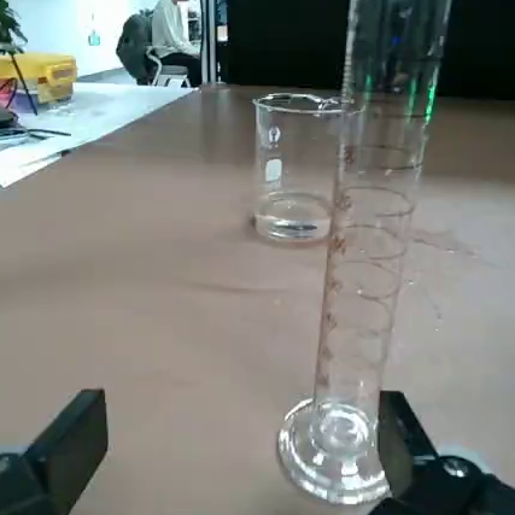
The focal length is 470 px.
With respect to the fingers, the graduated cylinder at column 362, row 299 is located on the right.
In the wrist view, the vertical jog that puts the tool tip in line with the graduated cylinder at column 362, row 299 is 28 mm up.
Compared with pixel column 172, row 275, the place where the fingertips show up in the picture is lower.
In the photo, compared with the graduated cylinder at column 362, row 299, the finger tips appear lower.
